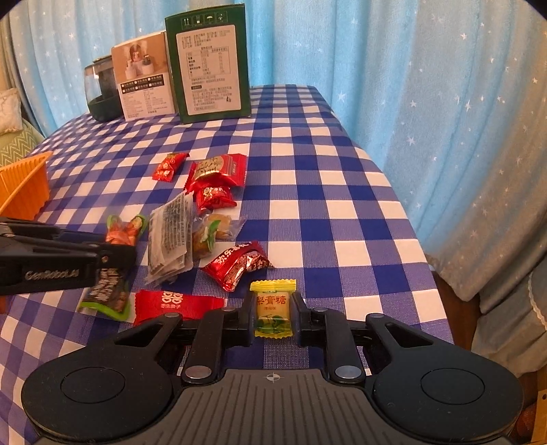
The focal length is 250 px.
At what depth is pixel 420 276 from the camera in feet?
0.604

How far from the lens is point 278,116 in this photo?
402 mm

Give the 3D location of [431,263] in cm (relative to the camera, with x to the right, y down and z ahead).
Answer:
(73.9, 12.2, 103.0)

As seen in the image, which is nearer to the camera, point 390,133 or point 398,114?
point 398,114

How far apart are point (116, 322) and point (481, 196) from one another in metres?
1.059

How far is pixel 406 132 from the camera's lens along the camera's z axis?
61.4cm

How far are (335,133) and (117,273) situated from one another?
32.5cm

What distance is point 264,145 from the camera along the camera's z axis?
1.043 feet

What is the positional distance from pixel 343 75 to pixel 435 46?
0.276m

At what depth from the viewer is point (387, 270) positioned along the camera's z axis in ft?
0.625

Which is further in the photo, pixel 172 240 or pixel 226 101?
pixel 226 101

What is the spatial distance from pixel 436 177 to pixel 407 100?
0.832 ft

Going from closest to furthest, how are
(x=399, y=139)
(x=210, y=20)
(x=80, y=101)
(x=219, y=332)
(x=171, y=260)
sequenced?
(x=219, y=332), (x=171, y=260), (x=210, y=20), (x=399, y=139), (x=80, y=101)

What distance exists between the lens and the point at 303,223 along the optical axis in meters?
0.230

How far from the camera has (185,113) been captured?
38.6cm

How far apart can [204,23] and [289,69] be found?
34.4 centimetres

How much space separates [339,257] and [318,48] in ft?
1.895

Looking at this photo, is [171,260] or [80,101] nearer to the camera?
[171,260]

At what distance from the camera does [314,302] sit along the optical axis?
17.6 centimetres

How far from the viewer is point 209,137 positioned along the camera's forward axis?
0.341 m

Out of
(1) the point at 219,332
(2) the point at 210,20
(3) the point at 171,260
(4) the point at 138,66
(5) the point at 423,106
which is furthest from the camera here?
(5) the point at 423,106

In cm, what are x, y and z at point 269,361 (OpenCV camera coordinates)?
(-0.2, 7.8, 14.7)

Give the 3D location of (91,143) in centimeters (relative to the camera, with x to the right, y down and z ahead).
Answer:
(-36.9, -19.0, 39.8)
